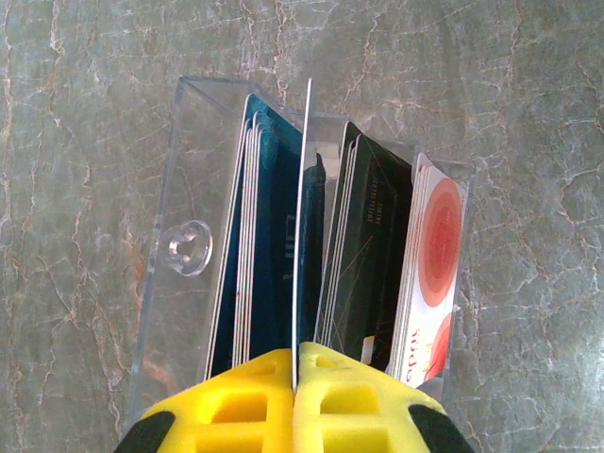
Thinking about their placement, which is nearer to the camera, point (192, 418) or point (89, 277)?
point (192, 418)

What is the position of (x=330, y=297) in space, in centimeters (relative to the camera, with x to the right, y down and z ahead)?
(1.1, 2.2, 11.7)

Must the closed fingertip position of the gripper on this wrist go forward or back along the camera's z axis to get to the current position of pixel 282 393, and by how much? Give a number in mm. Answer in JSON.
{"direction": "back", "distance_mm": 26}

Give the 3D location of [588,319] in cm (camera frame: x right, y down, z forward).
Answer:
(13.1, 4.1, 16.5)

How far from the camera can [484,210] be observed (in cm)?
17.8

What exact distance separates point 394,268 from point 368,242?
0.082 feet

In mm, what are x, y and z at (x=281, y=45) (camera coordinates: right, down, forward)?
(-9, -101, 206)

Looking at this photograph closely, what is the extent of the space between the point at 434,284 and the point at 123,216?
178mm

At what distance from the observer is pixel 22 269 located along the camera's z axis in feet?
0.772

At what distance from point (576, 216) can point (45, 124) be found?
306mm

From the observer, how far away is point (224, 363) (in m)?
0.100

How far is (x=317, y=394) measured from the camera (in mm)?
67

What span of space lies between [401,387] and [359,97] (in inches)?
6.30

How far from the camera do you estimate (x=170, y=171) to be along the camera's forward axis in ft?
0.709

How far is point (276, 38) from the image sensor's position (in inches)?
8.15

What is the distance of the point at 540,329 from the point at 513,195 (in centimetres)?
6.3

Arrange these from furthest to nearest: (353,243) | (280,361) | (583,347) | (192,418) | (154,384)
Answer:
(154,384), (583,347), (353,243), (280,361), (192,418)

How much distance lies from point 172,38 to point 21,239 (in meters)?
0.160

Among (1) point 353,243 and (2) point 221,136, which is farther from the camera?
(2) point 221,136

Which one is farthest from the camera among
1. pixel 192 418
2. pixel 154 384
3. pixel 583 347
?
pixel 154 384

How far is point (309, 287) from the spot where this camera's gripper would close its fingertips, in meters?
0.026

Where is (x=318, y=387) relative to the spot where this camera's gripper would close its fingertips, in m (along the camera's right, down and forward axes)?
(0.003, -0.005, -0.025)

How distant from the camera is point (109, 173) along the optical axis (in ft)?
0.740

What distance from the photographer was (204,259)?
20.8 cm

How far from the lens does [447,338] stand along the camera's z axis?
172mm

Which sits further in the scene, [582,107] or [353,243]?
[582,107]

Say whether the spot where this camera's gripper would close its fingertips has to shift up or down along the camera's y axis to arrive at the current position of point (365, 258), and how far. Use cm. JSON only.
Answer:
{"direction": "up", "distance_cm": 2.4}
